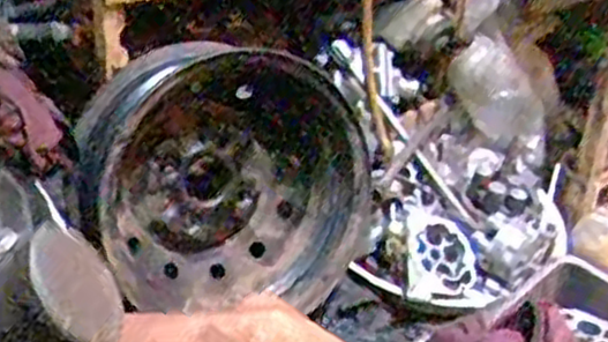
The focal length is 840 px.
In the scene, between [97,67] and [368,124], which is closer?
[97,67]

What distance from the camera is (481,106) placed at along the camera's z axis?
51.56 inches

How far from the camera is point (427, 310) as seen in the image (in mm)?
1125

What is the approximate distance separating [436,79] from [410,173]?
0.179 metres

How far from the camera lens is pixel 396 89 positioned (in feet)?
4.289

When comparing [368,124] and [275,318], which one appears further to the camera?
[368,124]

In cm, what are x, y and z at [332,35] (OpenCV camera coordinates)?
(4.1, -19.4, 120.2)

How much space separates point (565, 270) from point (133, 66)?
0.592 m

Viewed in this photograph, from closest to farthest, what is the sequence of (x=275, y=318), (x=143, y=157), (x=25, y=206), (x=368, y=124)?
(x=275, y=318) → (x=25, y=206) → (x=143, y=157) → (x=368, y=124)

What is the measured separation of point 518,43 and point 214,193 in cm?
52.4

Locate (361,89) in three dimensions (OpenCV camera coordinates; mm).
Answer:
(84, -118, 1221)

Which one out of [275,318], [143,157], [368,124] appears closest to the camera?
[275,318]

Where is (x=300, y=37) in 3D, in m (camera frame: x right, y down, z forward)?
(-0.005, -0.192, 1.207)

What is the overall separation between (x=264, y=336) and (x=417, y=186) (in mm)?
971

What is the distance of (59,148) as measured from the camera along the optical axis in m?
0.941

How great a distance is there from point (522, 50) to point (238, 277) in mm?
552

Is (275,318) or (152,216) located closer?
(275,318)

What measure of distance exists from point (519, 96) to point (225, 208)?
50.7 centimetres

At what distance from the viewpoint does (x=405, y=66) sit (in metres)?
1.306

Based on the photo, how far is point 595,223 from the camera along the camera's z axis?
4.213 ft

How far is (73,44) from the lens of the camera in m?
1.071

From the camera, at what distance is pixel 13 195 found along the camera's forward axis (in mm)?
918

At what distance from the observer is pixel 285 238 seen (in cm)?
112.8
